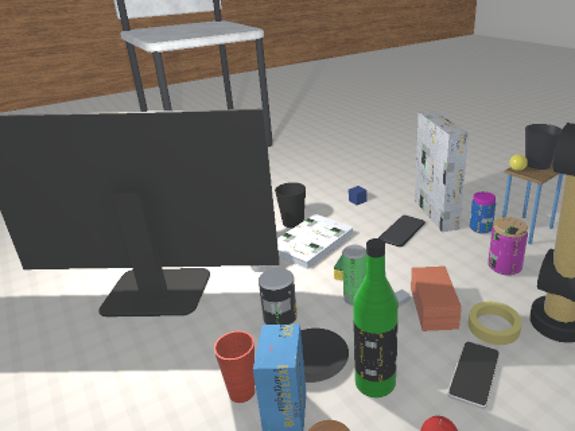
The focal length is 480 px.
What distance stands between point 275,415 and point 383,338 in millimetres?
207

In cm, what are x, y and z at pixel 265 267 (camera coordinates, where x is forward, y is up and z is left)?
(122.7, -12.9, 5.1)

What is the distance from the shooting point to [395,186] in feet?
5.201

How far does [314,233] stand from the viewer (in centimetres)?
132.2

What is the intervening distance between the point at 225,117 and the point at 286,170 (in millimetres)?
824

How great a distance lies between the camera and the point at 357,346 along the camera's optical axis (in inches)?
32.75

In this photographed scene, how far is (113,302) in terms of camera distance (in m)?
1.166

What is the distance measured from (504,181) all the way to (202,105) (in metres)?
1.646

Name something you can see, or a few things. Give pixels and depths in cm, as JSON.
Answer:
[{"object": "book", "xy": [313, 240], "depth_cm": 129.3}, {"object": "phone", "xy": [401, 230], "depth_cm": 132.3}]

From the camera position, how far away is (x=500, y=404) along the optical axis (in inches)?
32.20

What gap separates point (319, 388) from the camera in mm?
896

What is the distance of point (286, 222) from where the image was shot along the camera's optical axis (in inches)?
55.20

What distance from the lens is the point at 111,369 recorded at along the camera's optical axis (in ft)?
3.269

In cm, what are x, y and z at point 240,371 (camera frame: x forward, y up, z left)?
(84.4, -26.2, 7.7)

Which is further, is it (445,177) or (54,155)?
(445,177)

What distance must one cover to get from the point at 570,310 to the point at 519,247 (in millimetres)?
205
